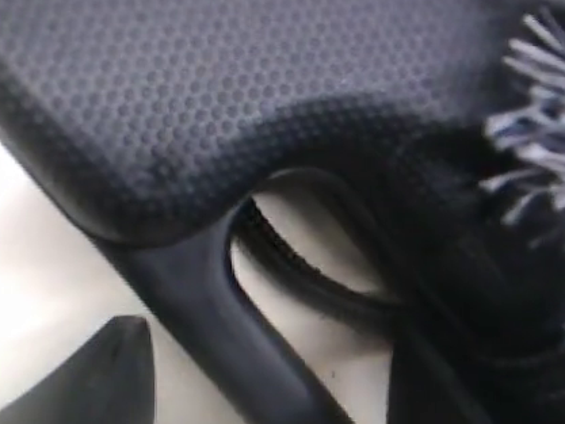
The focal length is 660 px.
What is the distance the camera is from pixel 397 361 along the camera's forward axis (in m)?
0.114

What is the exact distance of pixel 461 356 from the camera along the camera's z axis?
0.100 meters

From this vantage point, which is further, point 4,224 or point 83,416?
point 4,224

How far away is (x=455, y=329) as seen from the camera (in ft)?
0.334

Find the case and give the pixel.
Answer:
[255,49]

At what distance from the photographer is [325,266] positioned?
0.470 feet

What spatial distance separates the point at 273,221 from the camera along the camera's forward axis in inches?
5.56

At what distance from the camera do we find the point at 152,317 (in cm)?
13.7

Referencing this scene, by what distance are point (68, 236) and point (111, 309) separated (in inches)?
0.68

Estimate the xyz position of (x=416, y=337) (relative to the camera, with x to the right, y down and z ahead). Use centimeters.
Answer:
(2.1, 2.0, 10.6)

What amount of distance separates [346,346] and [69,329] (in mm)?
58

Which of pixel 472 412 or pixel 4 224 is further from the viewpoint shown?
pixel 4 224

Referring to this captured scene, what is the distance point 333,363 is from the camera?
0.474 feet

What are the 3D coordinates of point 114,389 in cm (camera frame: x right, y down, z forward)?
(-2.3, 2.5, 9.2)

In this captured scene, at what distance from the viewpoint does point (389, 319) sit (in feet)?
0.465

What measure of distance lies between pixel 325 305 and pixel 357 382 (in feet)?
0.062
